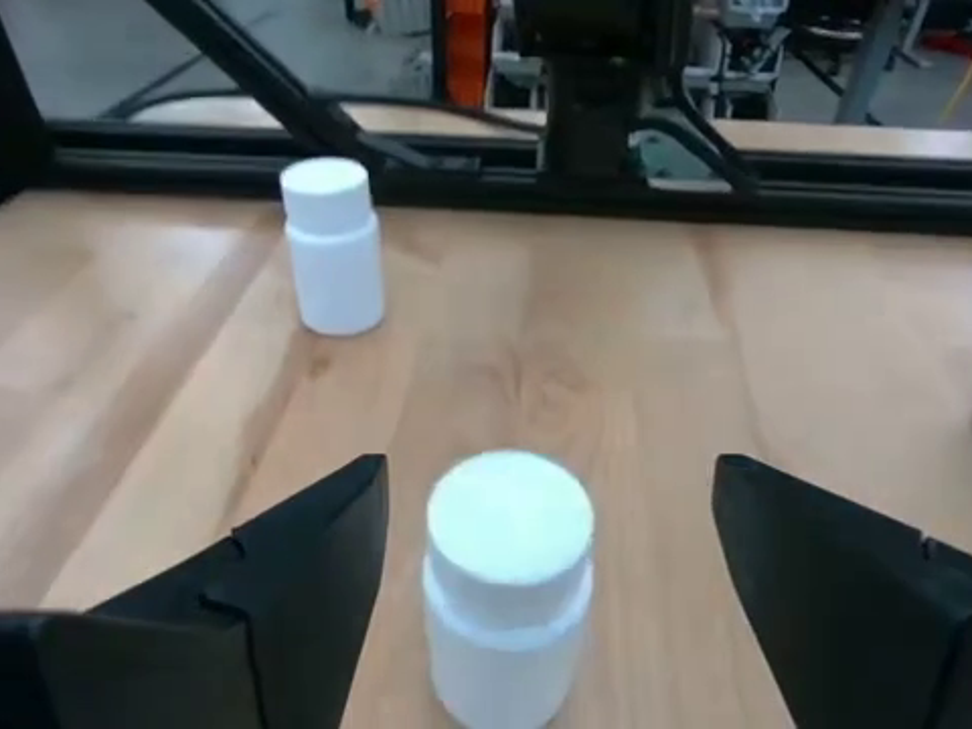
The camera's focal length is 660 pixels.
What horizontal-and-vertical displacement aligns the gripper with the cap at pixel (327, 181)? (Unit: inches) Answer in JSON. Use signs: + is right and down.
=> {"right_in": -3, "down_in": -1}
How far away along the pointing direction is the cap at pixel (327, 181) from the gripper fingertips? (Unit: inches) Answer in JSON.
=> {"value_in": 7}
I want to point straight at the bottle at pixel (511, 513). In my camera view, up or down? Answer in JSON.
=> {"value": "down"}
How far in the gripper's pointing direction does the bottle at pixel (511, 513) lie beyond the fingertips? (Unit: inches) Answer in JSON.
=> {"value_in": 1}
